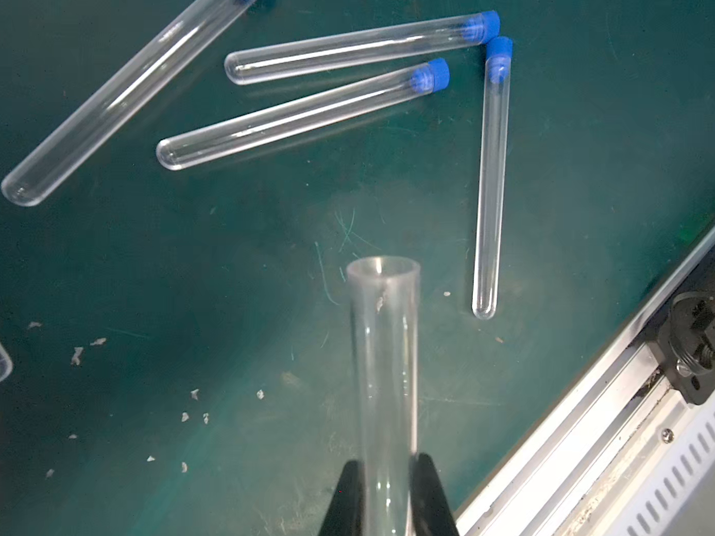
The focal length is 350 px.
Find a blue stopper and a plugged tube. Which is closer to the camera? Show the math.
Blue stopper: at (481, 26), depth ≈ 21.0 cm
Plugged tube: at (262, 127), depth ≈ 18.0 cm
Compare the depths: 18.0 < 21.0
Answer: plugged tube
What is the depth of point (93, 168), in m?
0.161
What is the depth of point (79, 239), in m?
0.159
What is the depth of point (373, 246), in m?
0.197
